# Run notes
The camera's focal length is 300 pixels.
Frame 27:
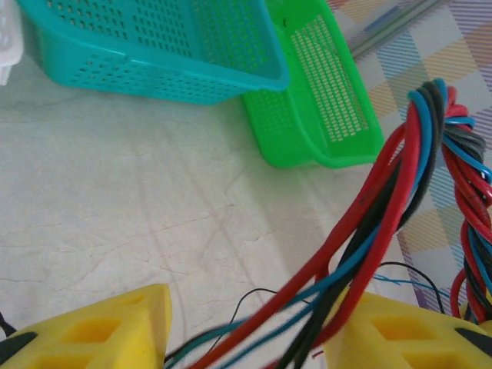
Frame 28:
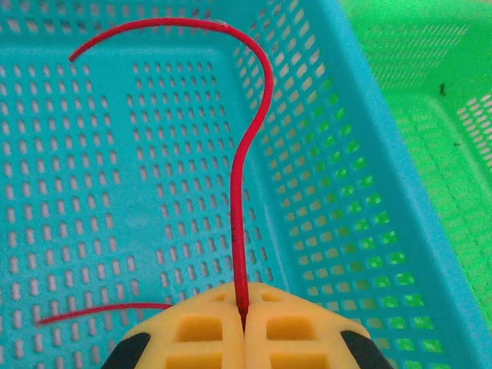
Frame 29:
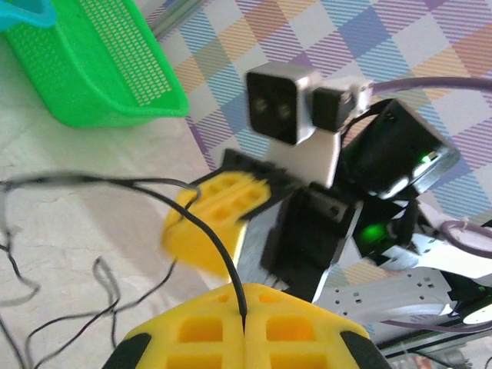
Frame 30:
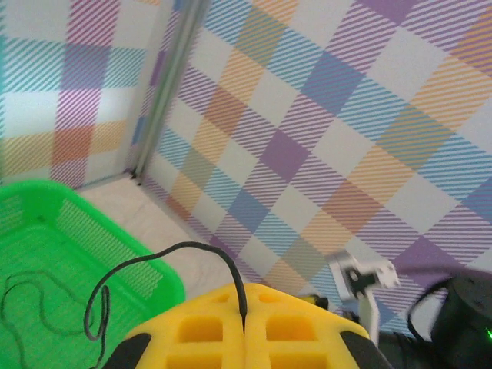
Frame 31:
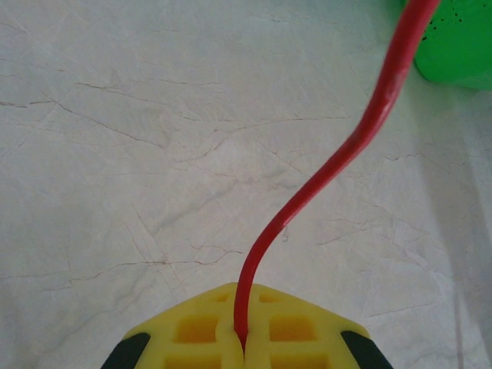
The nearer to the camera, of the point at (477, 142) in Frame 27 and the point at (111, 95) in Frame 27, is the point at (477, 142) in Frame 27.
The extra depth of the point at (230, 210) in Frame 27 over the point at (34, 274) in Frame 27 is 15.0 cm.
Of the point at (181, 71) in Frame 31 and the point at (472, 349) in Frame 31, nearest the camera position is the point at (181, 71) in Frame 31.
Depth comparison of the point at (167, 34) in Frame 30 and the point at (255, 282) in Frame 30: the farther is the point at (255, 282) in Frame 30.
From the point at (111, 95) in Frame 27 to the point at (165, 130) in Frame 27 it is 6.6 cm.
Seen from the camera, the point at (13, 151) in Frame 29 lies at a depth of 32.3 cm.
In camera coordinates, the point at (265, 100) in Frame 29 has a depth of 17.7 cm.
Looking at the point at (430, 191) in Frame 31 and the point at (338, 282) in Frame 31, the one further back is the point at (430, 191) in Frame 31.
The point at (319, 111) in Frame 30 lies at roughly 59.0 cm from the camera.
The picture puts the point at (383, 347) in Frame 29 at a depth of 69.6 cm.
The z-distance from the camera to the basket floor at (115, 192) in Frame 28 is 20.3 cm.
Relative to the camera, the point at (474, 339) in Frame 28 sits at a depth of 12.8 cm.
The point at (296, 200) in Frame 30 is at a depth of 67.6 cm.
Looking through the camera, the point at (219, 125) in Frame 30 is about 71.5 cm away.
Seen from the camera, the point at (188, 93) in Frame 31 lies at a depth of 19.2 cm.
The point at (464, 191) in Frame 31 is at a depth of 36.2 cm.
